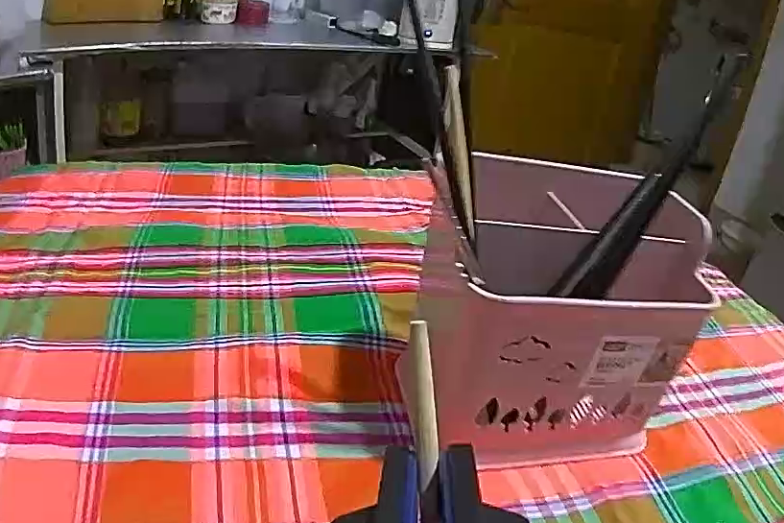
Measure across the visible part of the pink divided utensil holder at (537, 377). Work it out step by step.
Actual size ≈ 17.1 cm
Edge pixels: (549, 461), (582, 167)
Apparent size = √((582 - 549)² + (461 - 167)²) = 296 px
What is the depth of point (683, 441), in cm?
35.6
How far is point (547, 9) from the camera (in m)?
1.639
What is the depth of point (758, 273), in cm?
124.1
